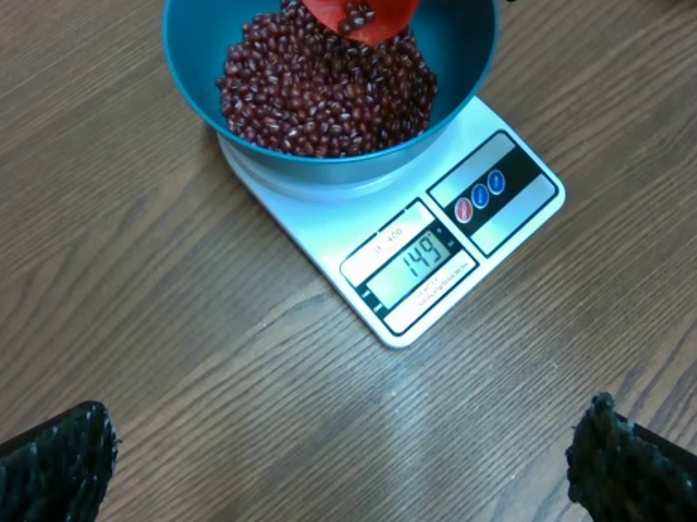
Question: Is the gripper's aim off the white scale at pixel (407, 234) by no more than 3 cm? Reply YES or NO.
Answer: NO.

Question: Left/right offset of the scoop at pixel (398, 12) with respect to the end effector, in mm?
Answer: right by 22

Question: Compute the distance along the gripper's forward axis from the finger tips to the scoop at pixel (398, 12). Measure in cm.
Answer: 17.9

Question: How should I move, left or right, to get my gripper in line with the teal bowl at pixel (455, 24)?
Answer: right

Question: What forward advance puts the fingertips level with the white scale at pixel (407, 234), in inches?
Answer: 7.9

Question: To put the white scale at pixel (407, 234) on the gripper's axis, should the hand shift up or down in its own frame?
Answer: down

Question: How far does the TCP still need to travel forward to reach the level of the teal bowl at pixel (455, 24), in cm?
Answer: 24.0

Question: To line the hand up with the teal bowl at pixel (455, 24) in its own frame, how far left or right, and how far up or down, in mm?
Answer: right by 60 and up by 71

